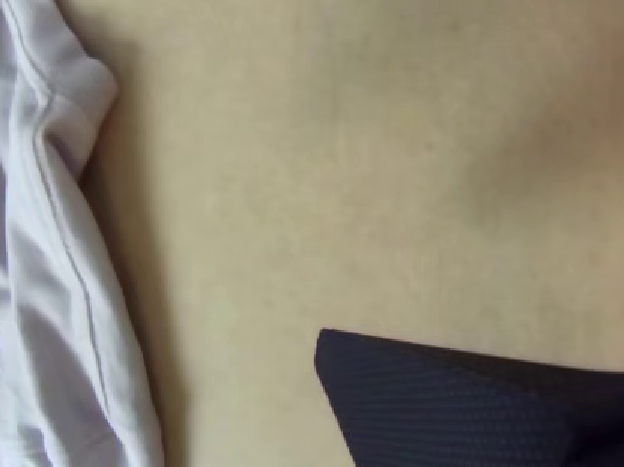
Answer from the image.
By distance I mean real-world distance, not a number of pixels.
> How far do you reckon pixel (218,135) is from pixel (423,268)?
80 mm
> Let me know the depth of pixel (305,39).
164 mm
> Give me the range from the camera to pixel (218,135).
171 mm
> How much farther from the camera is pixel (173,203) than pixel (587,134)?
26 mm
